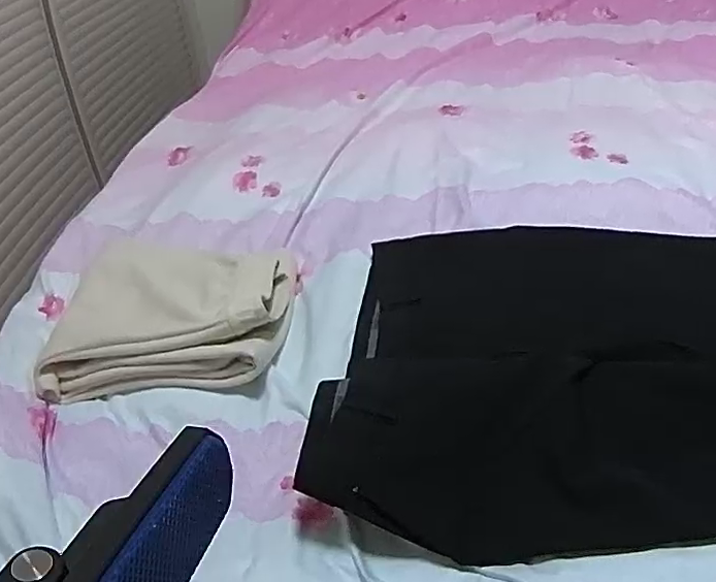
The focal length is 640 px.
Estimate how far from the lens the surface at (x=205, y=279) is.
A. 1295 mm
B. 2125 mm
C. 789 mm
C
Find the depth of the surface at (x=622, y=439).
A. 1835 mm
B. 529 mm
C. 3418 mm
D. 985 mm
B
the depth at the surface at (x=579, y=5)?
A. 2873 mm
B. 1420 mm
B
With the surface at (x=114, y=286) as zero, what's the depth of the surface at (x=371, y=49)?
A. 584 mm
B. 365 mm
A
